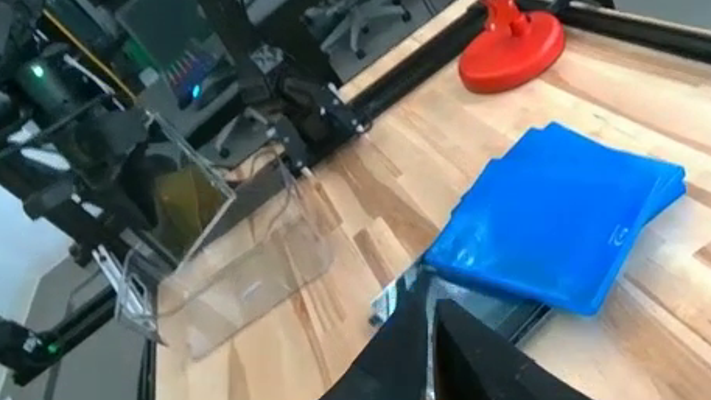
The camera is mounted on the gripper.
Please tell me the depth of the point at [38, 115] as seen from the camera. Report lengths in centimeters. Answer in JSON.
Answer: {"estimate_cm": 53.4}
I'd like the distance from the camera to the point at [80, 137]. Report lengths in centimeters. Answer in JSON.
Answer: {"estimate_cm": 53.4}
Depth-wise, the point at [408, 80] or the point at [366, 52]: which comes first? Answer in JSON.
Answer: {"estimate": "point at [408, 80]"}
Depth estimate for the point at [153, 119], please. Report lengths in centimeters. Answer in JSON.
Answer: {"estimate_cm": 58.2}
